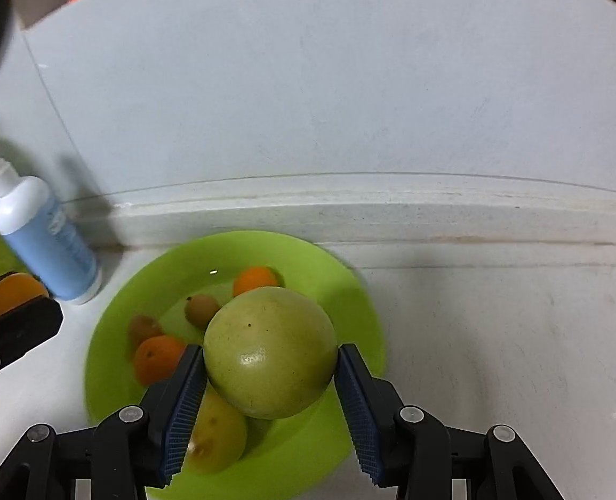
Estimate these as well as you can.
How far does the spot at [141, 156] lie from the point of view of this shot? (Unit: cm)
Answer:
24.8 centimetres
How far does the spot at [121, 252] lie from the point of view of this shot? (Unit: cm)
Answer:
31.1 centimetres
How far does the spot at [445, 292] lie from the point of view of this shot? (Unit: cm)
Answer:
25.1 centimetres
